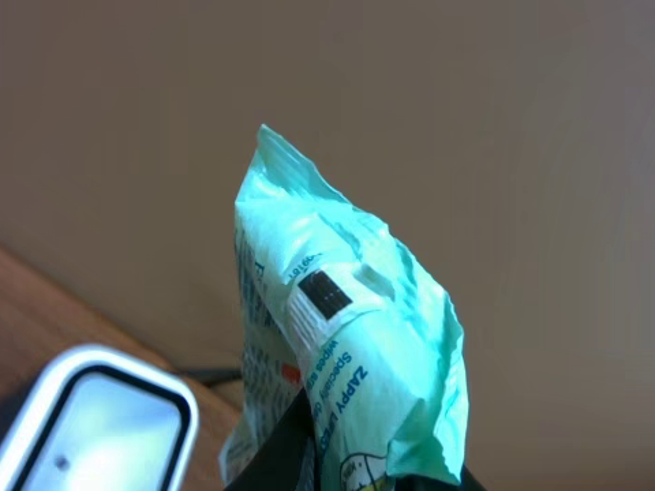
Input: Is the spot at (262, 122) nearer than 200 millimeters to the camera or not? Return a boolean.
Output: false
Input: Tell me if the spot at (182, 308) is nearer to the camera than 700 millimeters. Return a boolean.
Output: true
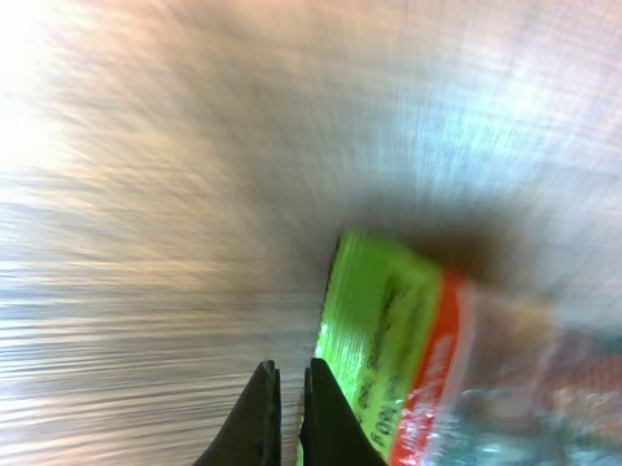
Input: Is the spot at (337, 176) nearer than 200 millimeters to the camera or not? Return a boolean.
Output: true
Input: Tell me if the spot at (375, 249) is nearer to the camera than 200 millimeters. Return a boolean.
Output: true
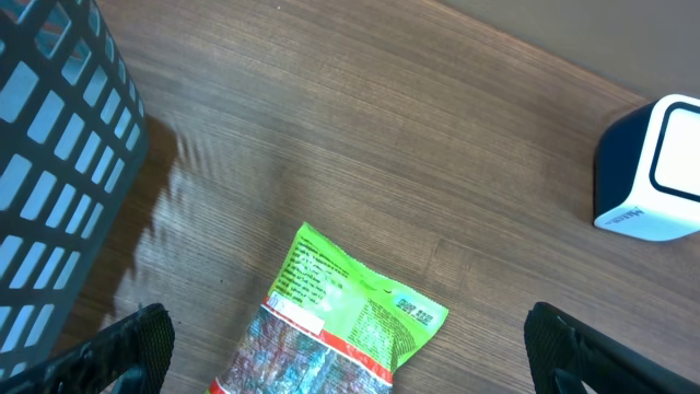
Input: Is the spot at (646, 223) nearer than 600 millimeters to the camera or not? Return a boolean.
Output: true
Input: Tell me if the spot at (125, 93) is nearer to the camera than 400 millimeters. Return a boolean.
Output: true
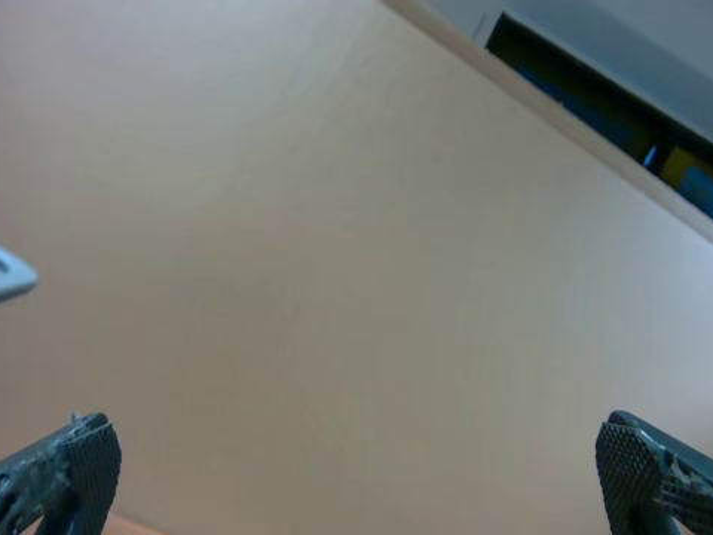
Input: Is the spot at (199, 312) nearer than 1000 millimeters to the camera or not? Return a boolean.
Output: true
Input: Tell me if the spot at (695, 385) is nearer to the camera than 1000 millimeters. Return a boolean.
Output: true
